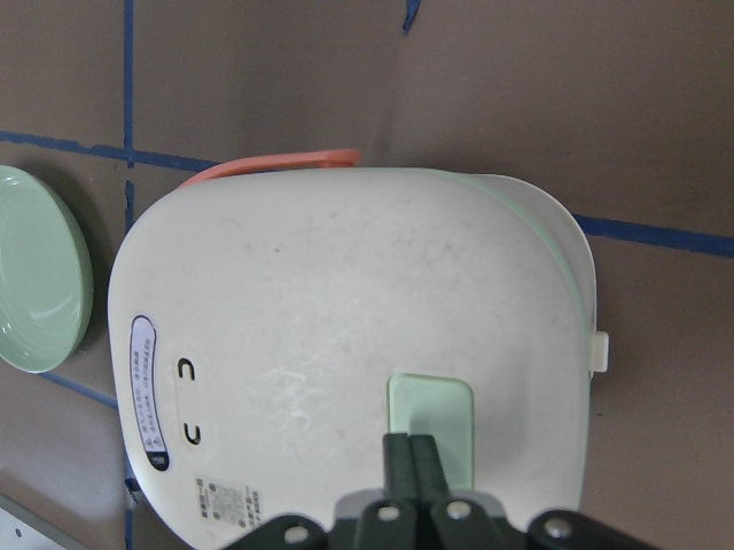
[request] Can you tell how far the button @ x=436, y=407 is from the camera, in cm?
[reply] 15.5
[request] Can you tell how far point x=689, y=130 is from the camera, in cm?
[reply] 27.1
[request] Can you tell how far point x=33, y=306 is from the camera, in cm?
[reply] 52.3
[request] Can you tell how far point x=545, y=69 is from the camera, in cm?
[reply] 29.6
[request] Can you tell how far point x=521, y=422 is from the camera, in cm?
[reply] 14.9
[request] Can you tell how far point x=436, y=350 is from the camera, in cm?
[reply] 15.2
